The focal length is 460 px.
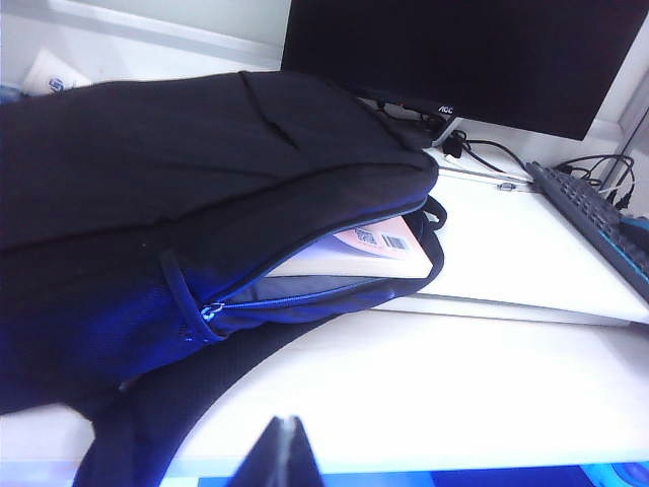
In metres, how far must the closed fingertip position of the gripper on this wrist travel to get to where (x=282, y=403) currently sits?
0.30

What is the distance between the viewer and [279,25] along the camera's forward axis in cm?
72.9

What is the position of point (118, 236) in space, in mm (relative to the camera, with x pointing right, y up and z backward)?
(-145, 5, -312)

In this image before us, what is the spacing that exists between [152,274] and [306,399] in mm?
169

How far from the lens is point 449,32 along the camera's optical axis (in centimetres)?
66.0

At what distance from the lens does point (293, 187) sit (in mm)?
338

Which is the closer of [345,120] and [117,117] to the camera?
[117,117]

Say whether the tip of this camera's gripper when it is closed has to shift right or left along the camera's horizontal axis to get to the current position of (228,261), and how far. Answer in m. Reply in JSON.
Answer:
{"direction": "left", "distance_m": 0.061}

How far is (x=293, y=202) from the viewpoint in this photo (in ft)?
1.08

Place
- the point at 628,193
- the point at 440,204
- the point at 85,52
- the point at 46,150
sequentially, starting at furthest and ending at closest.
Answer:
1. the point at 628,193
2. the point at 85,52
3. the point at 440,204
4. the point at 46,150

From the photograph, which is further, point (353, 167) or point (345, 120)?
point (345, 120)

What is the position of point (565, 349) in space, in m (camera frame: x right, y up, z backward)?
(0.271, -0.122, -0.541)

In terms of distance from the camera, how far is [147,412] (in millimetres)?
323

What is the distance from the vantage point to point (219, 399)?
1.195ft

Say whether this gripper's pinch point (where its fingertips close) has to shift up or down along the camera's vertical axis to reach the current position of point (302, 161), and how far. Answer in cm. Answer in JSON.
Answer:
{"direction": "up", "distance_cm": 10.0}

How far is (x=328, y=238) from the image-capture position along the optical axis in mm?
404

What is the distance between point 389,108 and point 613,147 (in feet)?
1.61

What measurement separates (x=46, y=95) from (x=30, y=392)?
247mm

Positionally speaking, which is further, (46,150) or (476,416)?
(476,416)

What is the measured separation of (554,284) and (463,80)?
34.3 cm

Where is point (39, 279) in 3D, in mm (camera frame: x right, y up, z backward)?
(-183, -22, -289)

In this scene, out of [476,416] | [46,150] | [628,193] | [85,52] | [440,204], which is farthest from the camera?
[628,193]

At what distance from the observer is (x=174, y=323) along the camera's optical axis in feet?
1.04

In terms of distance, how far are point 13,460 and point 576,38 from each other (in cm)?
82.1

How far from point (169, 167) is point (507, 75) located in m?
0.57

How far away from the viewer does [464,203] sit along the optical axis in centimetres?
66.2

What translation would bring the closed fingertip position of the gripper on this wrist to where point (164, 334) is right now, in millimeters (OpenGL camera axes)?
(-106, -24, -222)
